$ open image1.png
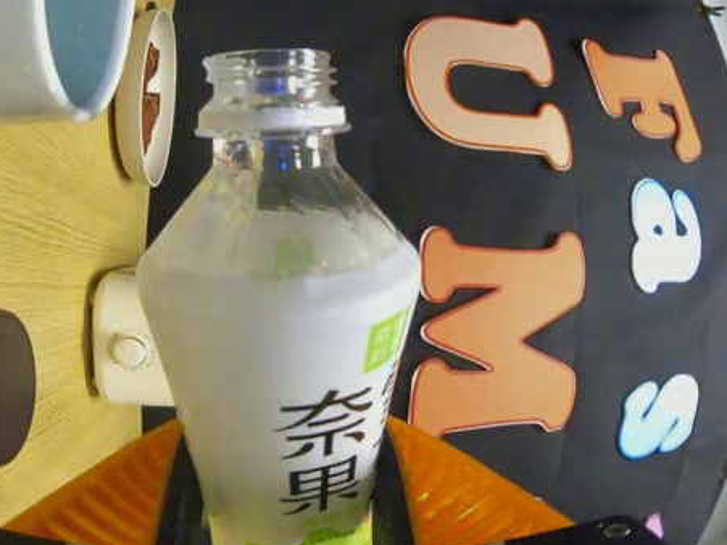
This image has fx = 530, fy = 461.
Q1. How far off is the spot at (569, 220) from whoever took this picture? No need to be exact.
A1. ~729 mm

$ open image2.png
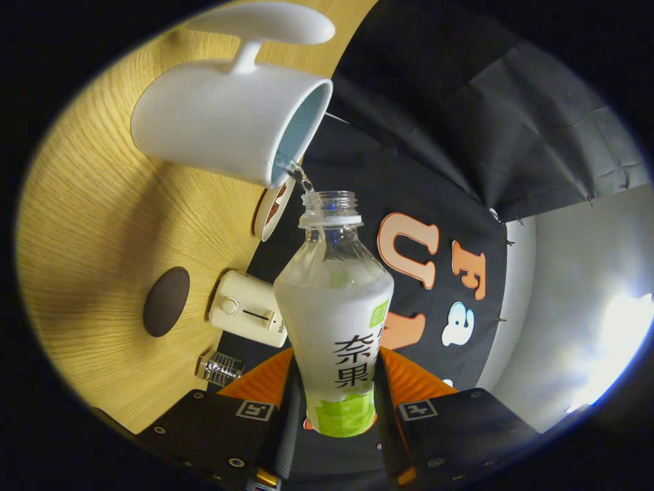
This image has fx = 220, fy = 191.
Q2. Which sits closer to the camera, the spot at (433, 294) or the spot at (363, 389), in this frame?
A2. the spot at (363, 389)

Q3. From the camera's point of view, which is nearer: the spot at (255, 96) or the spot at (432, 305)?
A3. the spot at (255, 96)

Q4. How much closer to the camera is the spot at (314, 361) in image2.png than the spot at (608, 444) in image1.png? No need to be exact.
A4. 659 mm

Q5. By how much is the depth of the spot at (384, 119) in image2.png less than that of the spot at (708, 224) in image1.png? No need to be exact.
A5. 122 mm

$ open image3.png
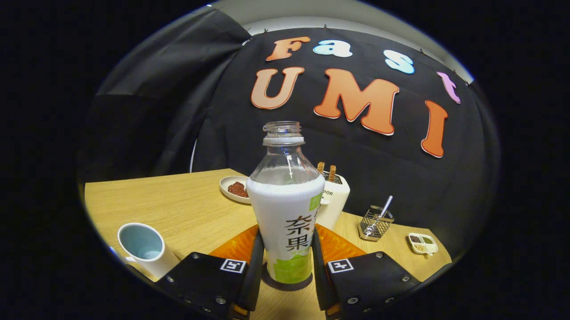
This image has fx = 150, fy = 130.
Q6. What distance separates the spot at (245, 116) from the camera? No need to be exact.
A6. ~693 mm

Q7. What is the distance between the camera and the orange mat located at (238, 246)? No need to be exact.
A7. ~92 mm

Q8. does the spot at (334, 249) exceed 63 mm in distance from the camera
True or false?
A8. true

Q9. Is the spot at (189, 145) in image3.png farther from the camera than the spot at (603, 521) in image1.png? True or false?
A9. true

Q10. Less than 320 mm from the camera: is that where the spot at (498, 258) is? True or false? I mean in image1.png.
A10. false

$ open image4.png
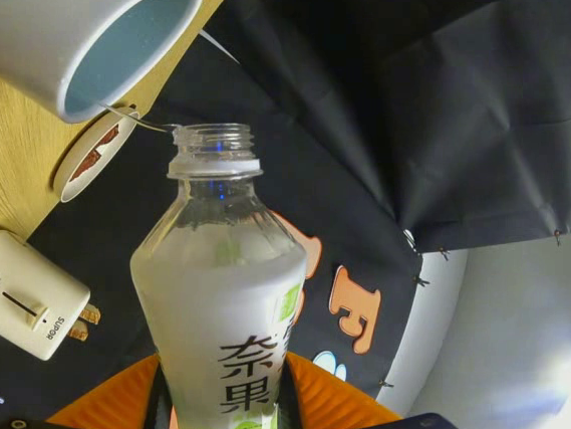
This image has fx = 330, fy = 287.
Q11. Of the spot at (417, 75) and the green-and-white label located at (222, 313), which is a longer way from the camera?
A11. the spot at (417, 75)

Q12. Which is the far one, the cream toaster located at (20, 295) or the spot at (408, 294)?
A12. the spot at (408, 294)

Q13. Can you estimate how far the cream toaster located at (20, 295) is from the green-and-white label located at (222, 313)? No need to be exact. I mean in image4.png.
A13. ~282 mm

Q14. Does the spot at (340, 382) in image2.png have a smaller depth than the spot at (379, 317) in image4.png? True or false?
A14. true

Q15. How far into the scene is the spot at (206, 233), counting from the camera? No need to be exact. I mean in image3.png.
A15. ~213 mm

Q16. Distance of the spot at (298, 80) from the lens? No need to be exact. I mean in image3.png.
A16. ~579 mm

